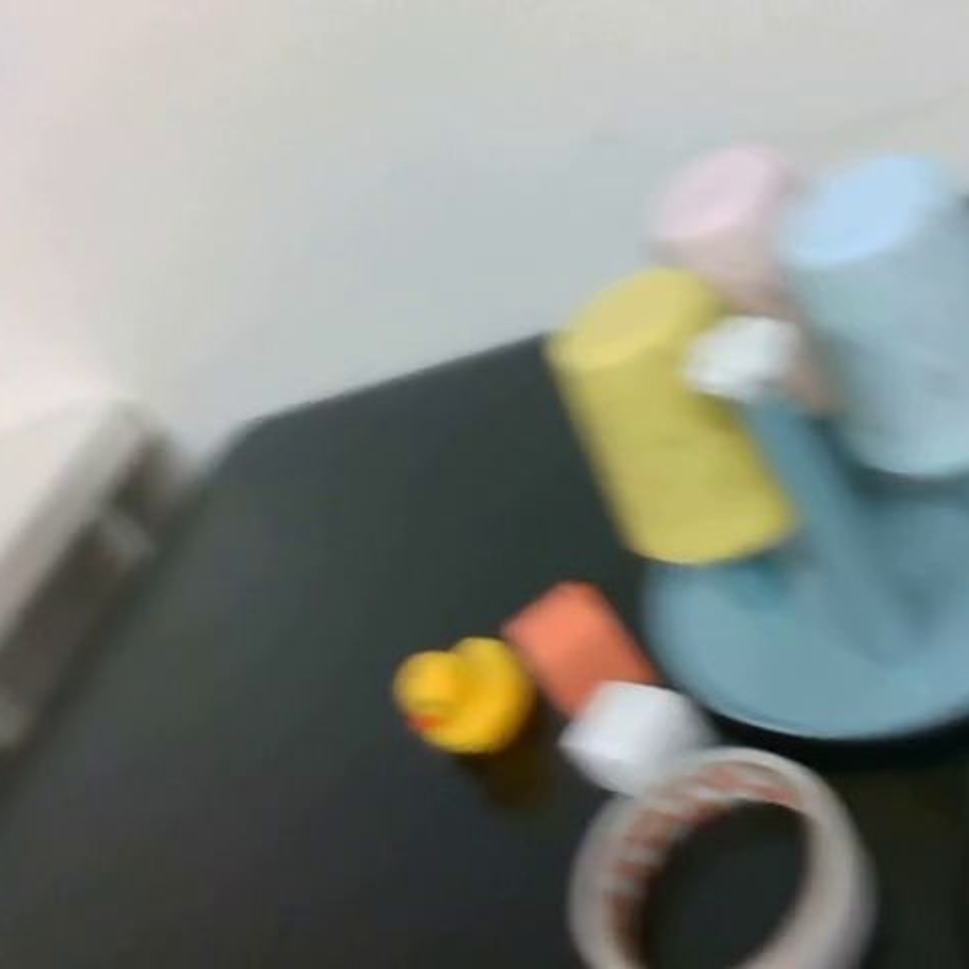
Q1. Does the yellow duck measure wider than 0.034m across?
A1. Yes.

Q2. What's the z-distance of the yellow duck from the camera? No need to be exact.
A2. Approximately 0.46m.

